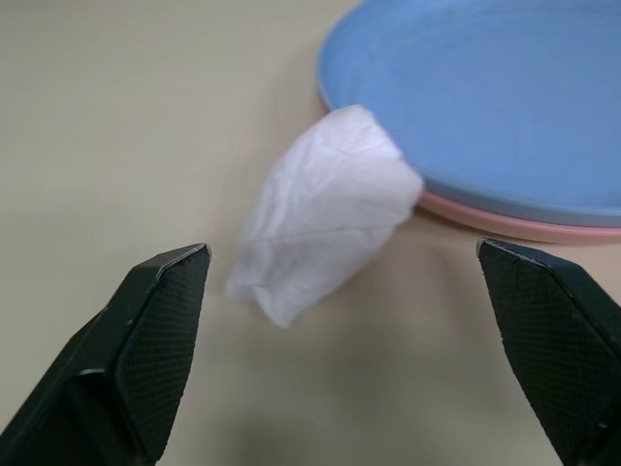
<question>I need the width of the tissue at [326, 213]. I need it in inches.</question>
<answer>Somewhere near 1.6 in.</answer>
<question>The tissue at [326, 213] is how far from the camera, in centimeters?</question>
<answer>About 11.8 cm.</answer>
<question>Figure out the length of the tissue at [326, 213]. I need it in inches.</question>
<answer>2.8 in or so.</answer>
